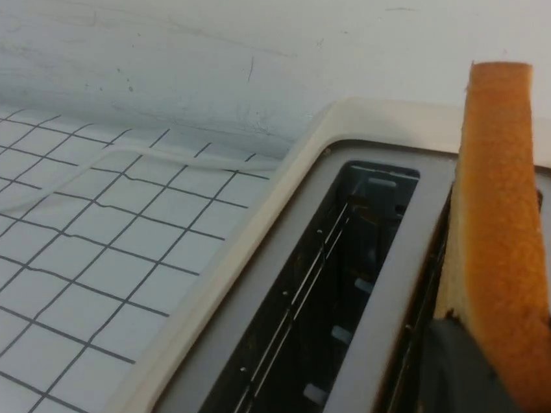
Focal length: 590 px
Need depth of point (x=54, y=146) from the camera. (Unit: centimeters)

Somewhere near 65.3 centimeters.

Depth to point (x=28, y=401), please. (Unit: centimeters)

About 38.3 centimeters from the camera.

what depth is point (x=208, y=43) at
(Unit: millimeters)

Point (x=208, y=43) sits about 509 millimeters away.

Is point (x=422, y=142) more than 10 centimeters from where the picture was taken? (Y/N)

Y.

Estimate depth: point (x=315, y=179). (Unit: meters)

Point (x=315, y=179) sits about 0.240 meters away.

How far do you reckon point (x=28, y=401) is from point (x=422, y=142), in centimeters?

I'd say 30.4 centimeters.

